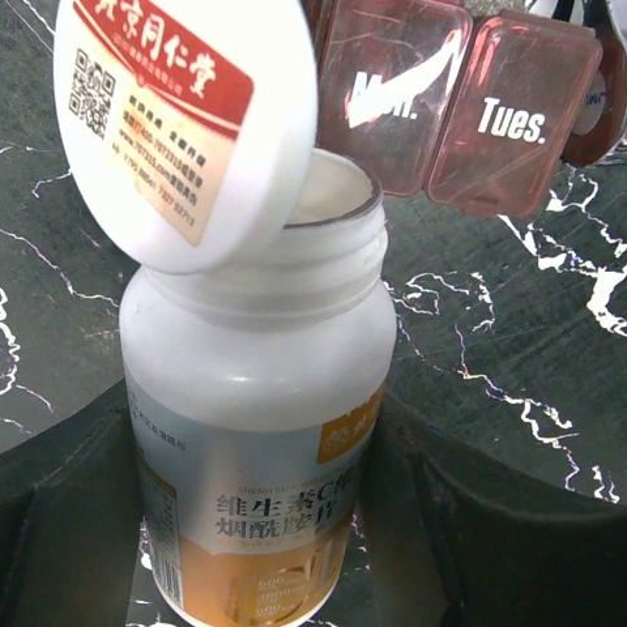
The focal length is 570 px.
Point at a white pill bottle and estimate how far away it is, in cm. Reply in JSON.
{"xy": [243, 214], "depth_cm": 5.9}
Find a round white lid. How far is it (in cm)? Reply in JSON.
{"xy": [186, 88], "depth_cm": 5.7}
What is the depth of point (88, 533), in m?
0.090
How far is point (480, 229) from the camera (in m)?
0.154
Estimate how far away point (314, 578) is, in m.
0.119
